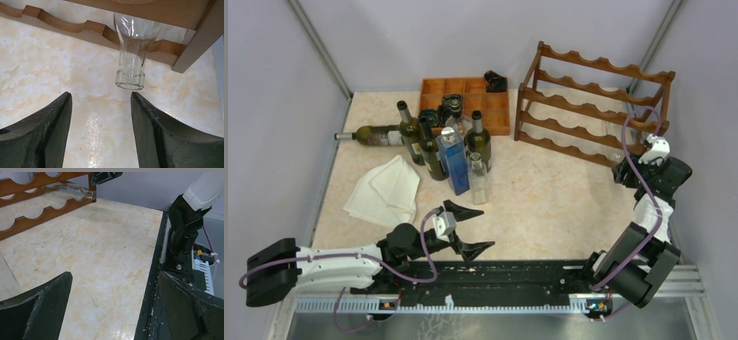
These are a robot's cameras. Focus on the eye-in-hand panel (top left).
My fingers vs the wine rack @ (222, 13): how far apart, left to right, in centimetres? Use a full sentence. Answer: The lateral offset of the wine rack @ (222, 13) from the gripper fingertips is 6.5 cm right.
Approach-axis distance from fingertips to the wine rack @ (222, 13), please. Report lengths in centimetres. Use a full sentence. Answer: The remaining forward travel before the fingers are even with the wine rack @ (222, 13) is 0.6 cm.
